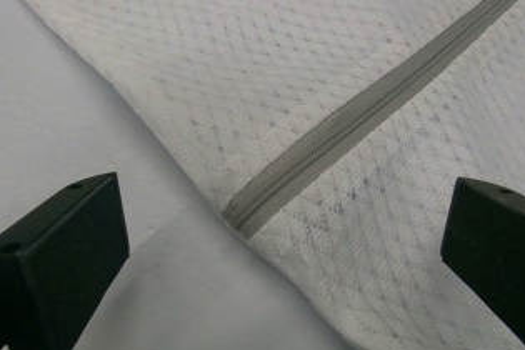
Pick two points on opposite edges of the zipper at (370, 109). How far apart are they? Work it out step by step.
Actual span ≈ 1.4 cm
Endpoints: (358, 95), (381, 122)
Span in pixels = √((381 − 358)² + (122 − 95)²) = 35 px
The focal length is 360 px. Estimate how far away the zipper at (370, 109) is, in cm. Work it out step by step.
Distance = focal length × actual span ÷ span in pixels = 360 × 1.4 ÷ 35 = 14.4 cm
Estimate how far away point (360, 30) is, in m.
0.15
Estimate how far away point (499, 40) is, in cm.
15.5
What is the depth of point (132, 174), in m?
0.12
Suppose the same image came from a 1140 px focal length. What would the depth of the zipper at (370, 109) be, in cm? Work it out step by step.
Distance = focal length × actual span ÷ span in pixels = 1140 × 1.4 ÷ 35 = 45.6 cm
